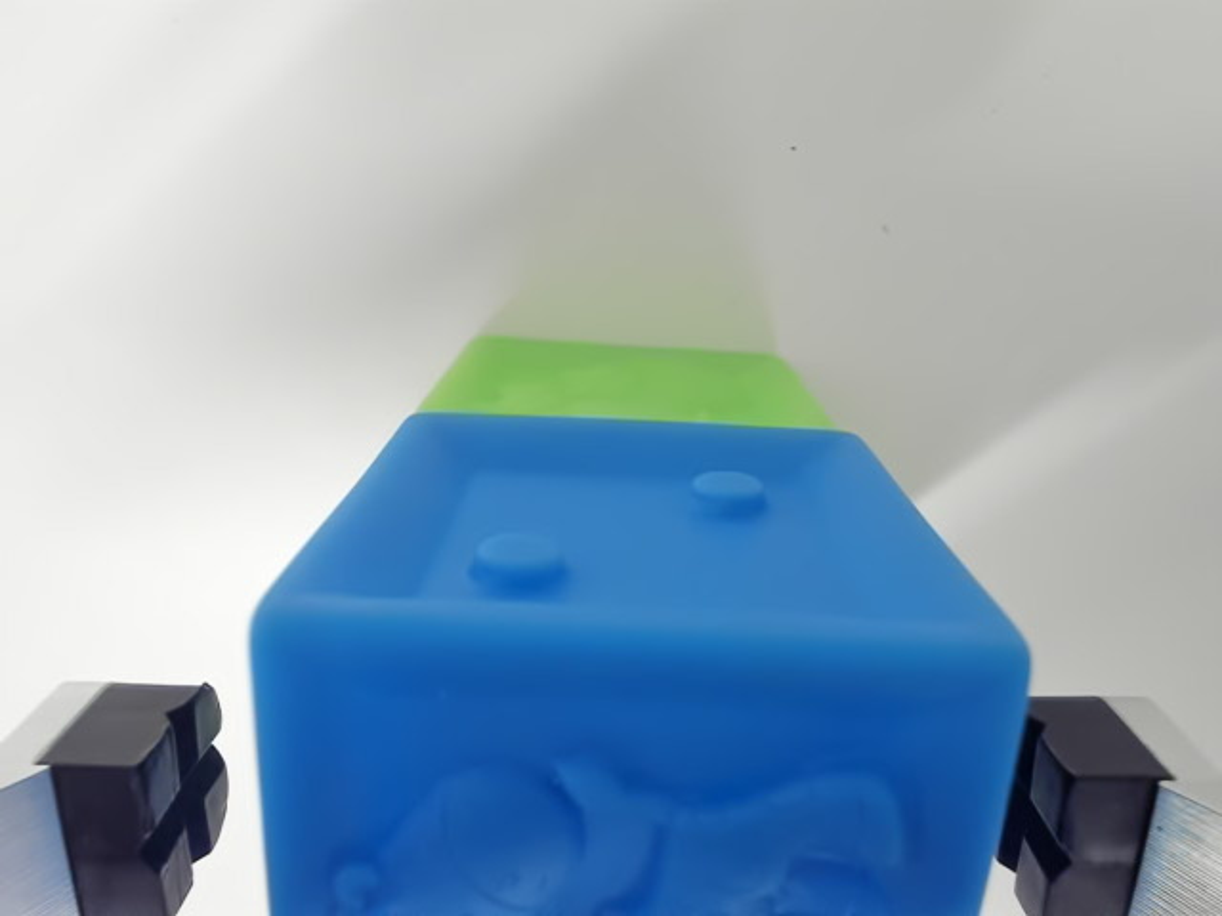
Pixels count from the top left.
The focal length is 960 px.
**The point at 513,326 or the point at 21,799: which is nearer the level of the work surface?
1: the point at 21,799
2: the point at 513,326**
2: the point at 513,326

